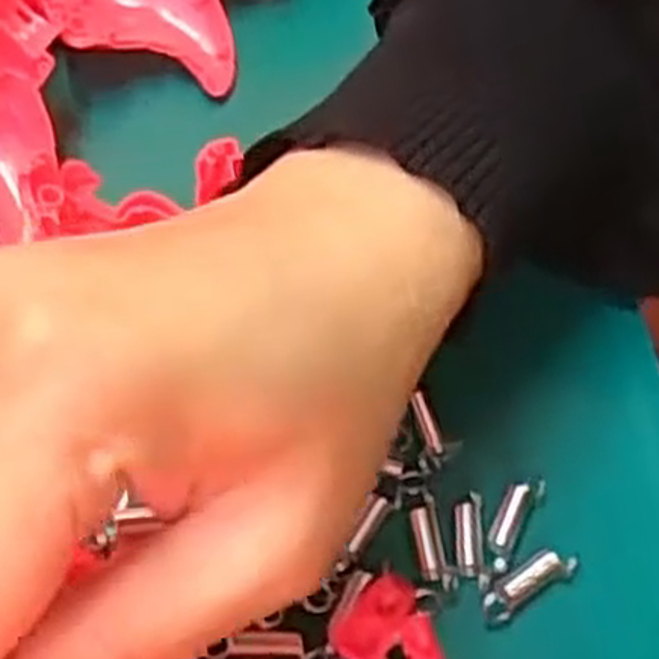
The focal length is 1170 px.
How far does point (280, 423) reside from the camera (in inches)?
7.31

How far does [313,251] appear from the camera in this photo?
0.676ft

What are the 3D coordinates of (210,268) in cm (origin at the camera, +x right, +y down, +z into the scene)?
(-2.0, -1.0, 19.1)

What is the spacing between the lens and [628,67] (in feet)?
0.91

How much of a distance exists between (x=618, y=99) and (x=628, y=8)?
0.02 m

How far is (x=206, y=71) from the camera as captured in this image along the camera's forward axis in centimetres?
35.1

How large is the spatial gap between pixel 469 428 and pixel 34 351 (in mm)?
158

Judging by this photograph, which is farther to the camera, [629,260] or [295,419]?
[629,260]

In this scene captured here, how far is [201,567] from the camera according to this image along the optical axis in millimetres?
186

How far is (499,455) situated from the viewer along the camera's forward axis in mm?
297

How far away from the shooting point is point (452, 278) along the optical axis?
0.742ft

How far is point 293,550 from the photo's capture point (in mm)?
189

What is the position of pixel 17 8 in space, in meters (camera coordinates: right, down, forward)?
(-0.088, -0.090, 0.326)

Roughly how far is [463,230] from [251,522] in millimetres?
75

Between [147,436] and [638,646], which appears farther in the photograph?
[638,646]

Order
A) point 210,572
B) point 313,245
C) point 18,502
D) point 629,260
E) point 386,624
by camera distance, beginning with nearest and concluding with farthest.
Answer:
1. point 18,502
2. point 210,572
3. point 313,245
4. point 386,624
5. point 629,260

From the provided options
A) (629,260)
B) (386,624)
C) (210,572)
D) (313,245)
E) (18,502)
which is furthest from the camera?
(629,260)

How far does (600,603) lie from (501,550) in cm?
2.5

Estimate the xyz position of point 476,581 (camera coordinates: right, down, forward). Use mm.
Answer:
(34, 59, 275)

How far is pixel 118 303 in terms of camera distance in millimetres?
175

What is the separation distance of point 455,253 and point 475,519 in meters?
0.08

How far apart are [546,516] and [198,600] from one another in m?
0.12

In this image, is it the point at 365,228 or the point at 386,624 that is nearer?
the point at 365,228
